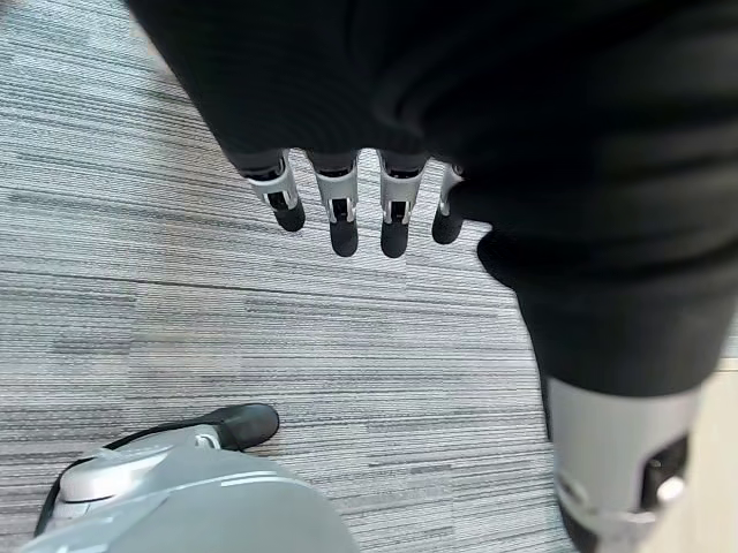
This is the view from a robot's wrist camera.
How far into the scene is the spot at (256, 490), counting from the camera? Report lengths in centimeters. 19 cm
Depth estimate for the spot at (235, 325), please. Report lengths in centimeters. 53 cm
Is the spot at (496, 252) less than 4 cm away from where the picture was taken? no
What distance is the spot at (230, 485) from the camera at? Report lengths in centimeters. 19 cm
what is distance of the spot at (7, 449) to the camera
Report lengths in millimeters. 432 mm
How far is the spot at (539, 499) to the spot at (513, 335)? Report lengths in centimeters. 31 cm
